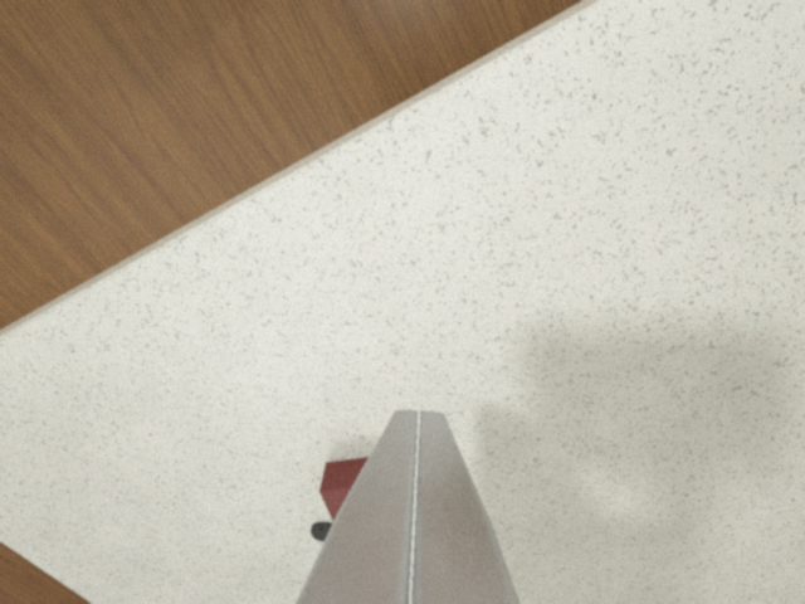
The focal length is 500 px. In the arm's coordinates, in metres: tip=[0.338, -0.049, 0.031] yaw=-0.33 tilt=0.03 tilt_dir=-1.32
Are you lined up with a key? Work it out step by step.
Key: at (320, 530)
Where the gripper would land: (423, 237)
Gap right in the image ≈ -0.067 m
Gap up in the image ≈ -0.236 m
Image right, in the arm's axes = (cos(yaw), sin(yaw)) = (cos(-0.33), sin(-0.33)) = (0.946, -0.324)
Image up, in the arm's axes = (-sin(yaw), cos(yaw)) = (0.324, 0.946)
Move = gap right × image right + gap up × image up = -0.067 × (0.946, -0.324) + (-0.236) × (0.324, 0.946) = (-0.140, -0.202) m
Target = tip + move = (0.338, -0.049) + (-0.140, -0.202) = (0.198, -0.251) m
Distance to move = √((-0.140)² + (-0.202)²) = 0.246 m
Lined up (within 0.02 m)? 0.246 ≥ 0.02, so no
